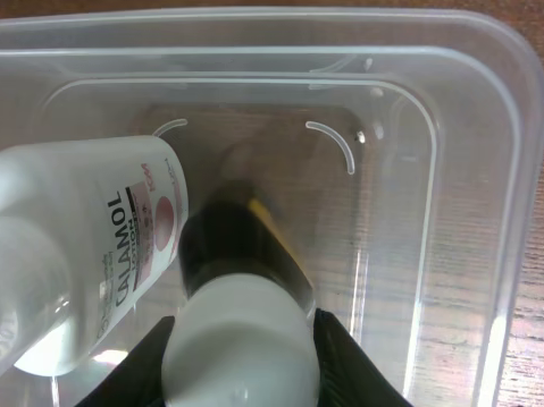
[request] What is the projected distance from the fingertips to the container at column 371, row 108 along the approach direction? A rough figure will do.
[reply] 9 centimetres.
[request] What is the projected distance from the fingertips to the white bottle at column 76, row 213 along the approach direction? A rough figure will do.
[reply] 1 centimetre.
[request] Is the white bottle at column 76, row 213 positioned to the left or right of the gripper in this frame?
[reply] Left for the white bottle at column 76, row 213.
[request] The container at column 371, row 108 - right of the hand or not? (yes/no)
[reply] Yes
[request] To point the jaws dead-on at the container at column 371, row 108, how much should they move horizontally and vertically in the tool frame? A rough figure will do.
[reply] Go 6 centimetres to the right and 4 centimetres up.
